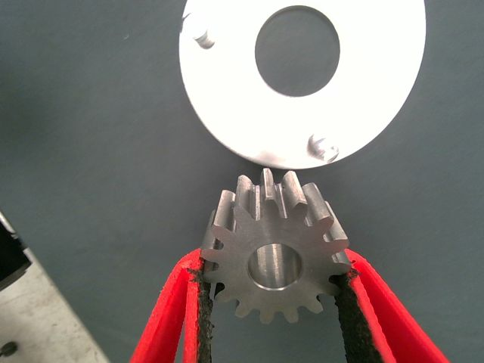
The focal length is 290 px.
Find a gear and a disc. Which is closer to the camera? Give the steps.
Gear: at (273, 256), depth ≈ 9.1 cm
Disc: at (277, 130), depth ≈ 18.3 cm
Compare the depths: 9.1 < 18.3
Answer: gear
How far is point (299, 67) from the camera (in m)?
0.173
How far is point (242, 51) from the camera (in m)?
0.171
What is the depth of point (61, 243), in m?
0.230
